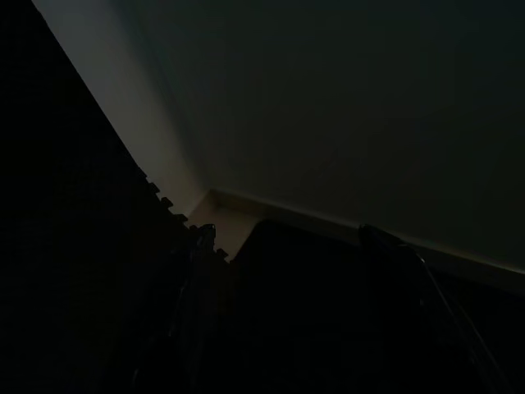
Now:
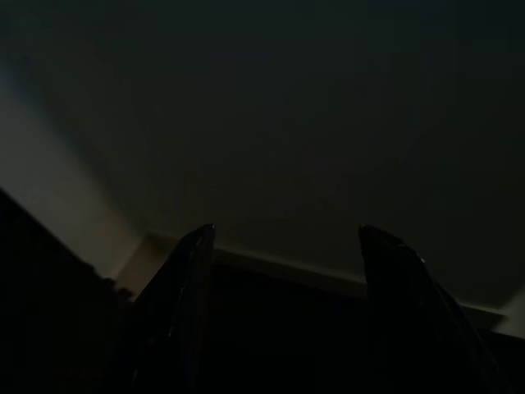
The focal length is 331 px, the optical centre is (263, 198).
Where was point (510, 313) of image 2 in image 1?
out of view
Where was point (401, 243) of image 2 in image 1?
on the gripper
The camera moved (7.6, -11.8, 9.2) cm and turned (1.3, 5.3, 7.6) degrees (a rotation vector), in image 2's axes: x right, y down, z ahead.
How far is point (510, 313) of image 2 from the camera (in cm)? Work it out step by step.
Same point in image 1: out of view, so can't triangulate
Depth by eye ≈ 67.1 cm
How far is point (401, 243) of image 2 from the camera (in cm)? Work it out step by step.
Same point in image 1: it moves with the camera, so can't triangulate
Depth by eye ≈ 9.1 cm
